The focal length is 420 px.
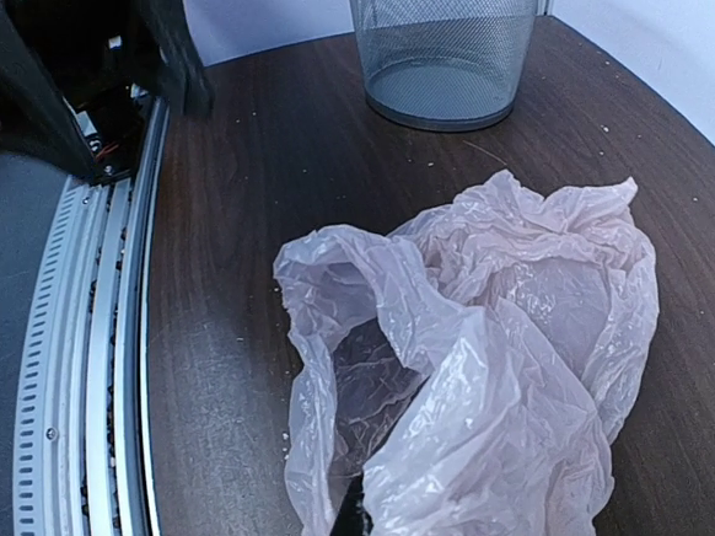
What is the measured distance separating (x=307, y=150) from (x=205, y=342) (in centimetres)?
22.9

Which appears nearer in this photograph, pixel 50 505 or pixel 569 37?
pixel 50 505

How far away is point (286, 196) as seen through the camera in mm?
391

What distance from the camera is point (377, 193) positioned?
38.2cm

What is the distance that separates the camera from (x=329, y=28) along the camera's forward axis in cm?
63.1

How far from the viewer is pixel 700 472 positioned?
20.2cm

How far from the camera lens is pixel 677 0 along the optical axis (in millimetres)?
379

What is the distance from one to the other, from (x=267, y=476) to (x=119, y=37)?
265mm

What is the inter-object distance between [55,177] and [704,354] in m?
0.762

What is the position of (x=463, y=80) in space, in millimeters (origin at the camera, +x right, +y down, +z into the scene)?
(105, -187, 377)

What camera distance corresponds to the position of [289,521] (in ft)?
0.742

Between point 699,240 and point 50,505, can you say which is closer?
point 50,505

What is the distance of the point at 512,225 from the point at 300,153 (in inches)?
11.01

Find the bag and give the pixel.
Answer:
(501, 384)

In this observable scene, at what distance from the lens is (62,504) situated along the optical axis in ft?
0.748

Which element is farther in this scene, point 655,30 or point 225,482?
point 655,30

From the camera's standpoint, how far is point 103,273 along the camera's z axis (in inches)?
14.10

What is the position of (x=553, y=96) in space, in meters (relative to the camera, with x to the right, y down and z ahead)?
(0.252, -0.223, 0.467)
